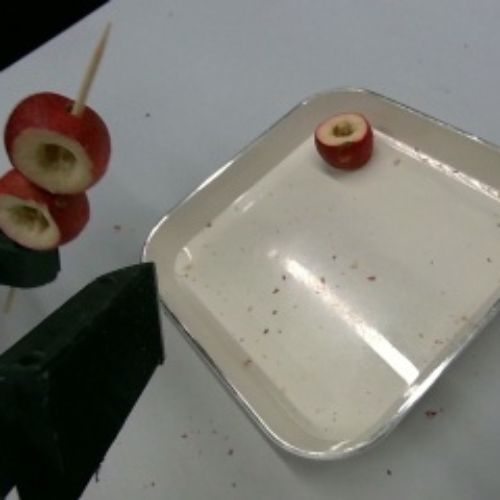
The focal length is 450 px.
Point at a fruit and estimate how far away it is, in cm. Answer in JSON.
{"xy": [342, 136], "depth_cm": 23.5}
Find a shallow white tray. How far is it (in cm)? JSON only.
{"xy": [340, 273], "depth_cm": 20.2}
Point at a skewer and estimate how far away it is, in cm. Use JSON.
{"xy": [78, 109], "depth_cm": 14.4}
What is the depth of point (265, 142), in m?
0.25
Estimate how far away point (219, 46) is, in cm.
34.7
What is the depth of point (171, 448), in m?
0.18
